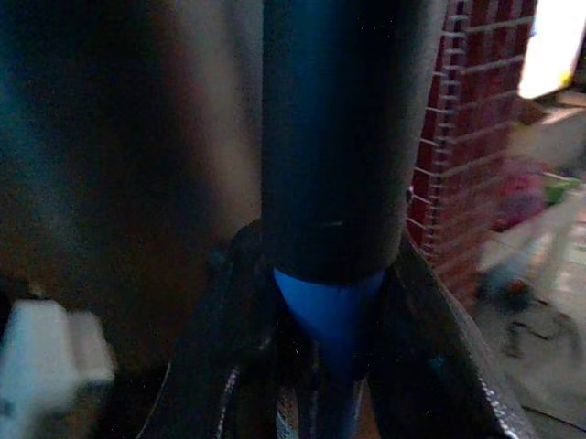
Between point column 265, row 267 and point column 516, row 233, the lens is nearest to point column 265, row 267.
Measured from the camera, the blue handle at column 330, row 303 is 2.5 inches away.
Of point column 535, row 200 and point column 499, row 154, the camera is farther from point column 535, row 200.
